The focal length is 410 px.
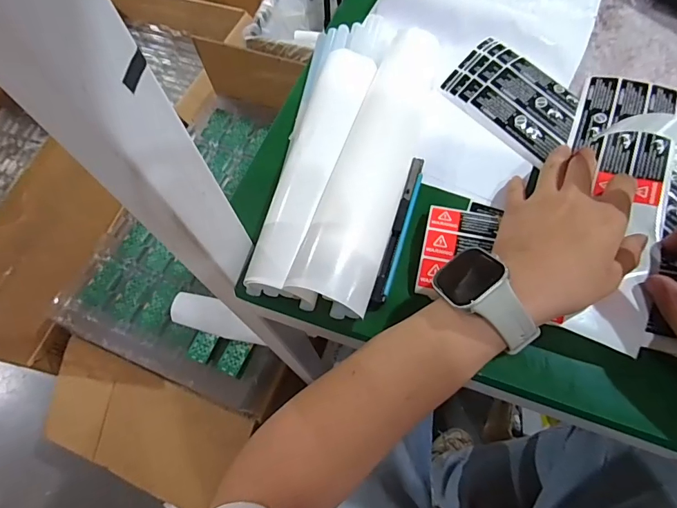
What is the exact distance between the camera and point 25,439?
3.645 feet

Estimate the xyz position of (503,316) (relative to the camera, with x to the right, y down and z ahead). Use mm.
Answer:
(97, 37, 238)

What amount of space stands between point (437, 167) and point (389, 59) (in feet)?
0.410

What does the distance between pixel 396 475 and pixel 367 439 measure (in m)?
0.223

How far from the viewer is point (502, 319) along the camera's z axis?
0.238 metres

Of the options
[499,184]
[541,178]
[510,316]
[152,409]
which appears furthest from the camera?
[152,409]

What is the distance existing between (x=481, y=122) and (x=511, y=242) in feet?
0.511

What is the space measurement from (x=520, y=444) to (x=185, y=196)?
56.7 centimetres

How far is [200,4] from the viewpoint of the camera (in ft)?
4.870

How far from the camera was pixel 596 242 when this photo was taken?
25.4 centimetres

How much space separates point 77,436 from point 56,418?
6.8 cm

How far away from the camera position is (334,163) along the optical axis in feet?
1.107

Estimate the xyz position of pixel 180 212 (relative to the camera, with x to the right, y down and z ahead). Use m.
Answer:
(-0.089, -0.023, 0.232)

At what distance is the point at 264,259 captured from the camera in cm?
30.3

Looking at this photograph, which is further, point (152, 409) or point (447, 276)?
point (152, 409)

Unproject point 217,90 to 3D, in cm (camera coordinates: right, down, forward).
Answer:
(-32.0, -43.6, 109.9)

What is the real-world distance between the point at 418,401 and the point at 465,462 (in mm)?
498

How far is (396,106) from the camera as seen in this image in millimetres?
379

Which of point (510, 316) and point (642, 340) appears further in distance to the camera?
point (642, 340)

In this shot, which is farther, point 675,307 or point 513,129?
point 513,129

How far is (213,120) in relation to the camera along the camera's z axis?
107.2cm

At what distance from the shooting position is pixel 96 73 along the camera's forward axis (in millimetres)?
157

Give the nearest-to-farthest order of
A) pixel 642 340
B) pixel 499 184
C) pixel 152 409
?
1. pixel 642 340
2. pixel 499 184
3. pixel 152 409
